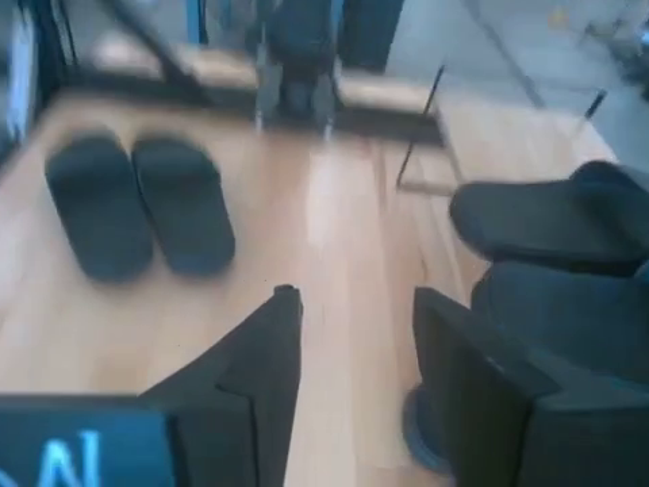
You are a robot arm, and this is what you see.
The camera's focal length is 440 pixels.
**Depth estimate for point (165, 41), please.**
about 24 inches

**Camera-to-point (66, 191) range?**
about 18 inches

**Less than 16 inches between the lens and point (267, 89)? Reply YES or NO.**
NO

